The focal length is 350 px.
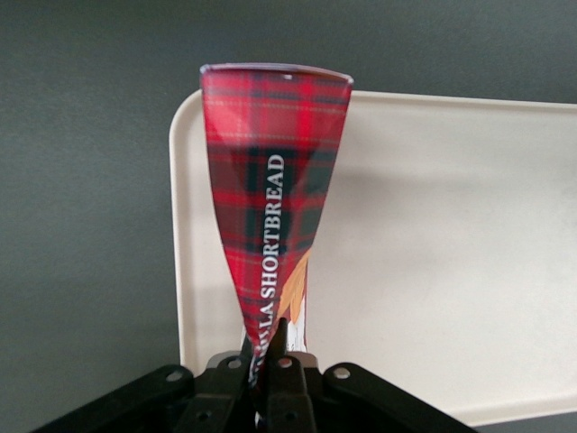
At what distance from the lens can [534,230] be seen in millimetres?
279

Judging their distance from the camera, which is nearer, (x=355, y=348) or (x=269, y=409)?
(x=269, y=409)

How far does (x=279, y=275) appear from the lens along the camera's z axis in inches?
4.24

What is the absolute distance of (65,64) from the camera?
198 millimetres

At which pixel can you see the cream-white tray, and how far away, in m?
(433,253), 0.266 m

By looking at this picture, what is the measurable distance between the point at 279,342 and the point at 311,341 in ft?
0.445

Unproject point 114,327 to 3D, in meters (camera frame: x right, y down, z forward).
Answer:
(-0.120, 0.072, 0.236)

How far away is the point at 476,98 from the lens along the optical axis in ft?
0.817

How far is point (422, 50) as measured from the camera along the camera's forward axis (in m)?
0.234

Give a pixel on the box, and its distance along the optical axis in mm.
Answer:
(270, 207), 100 mm

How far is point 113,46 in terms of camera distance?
0.201m

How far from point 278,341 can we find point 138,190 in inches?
5.59

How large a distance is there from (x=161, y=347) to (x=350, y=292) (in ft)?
0.461

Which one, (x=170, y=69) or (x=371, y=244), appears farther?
(x=371, y=244)

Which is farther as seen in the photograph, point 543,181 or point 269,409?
point 543,181

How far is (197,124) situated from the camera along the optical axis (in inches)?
8.52

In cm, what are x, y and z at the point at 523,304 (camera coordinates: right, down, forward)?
(19.5, 7.0, 29.2)

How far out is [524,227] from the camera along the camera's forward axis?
27.7 centimetres

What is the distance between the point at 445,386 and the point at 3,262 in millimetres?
338
